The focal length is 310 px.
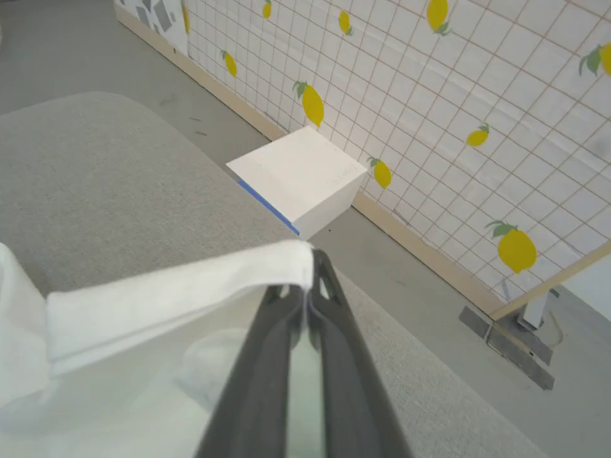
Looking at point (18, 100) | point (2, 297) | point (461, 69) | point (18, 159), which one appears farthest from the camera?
point (18, 100)

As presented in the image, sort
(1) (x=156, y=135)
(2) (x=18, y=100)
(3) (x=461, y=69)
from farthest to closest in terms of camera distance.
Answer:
(2) (x=18, y=100) > (3) (x=461, y=69) > (1) (x=156, y=135)

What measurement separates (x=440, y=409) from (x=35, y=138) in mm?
542

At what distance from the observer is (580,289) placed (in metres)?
0.81

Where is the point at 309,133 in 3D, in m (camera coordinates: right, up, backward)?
(0.009, 0.271, -0.888)

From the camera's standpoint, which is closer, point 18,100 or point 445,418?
point 445,418

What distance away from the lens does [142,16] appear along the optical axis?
3.915 ft

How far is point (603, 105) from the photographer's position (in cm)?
47.5

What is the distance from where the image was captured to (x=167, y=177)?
14.96 inches

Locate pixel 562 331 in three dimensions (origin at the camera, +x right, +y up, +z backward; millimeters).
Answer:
(683, -273, -844)

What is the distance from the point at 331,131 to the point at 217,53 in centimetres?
50.3

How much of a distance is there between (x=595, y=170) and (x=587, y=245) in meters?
0.14

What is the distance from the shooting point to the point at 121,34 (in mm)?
1305

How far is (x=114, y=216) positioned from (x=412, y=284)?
2.354 feet

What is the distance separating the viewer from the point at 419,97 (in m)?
0.66

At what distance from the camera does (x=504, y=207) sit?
0.65 meters

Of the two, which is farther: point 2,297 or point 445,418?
point 445,418

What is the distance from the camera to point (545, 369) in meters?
0.76

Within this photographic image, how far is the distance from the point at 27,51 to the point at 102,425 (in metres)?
1.56

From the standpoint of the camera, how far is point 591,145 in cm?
50.8

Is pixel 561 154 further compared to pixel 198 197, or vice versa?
pixel 561 154

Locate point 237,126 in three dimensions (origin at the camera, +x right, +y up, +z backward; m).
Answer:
(-0.235, 0.356, -1.075)

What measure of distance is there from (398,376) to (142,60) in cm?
143.2
